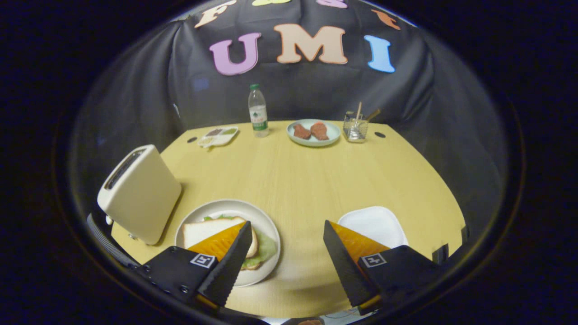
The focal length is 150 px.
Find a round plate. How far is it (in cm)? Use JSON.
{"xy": [334, 131], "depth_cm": 56.9}
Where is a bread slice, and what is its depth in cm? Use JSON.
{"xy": [199, 230], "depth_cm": 20.6}
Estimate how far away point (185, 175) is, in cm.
38.1
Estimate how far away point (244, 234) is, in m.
0.12
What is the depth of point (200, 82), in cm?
61.3
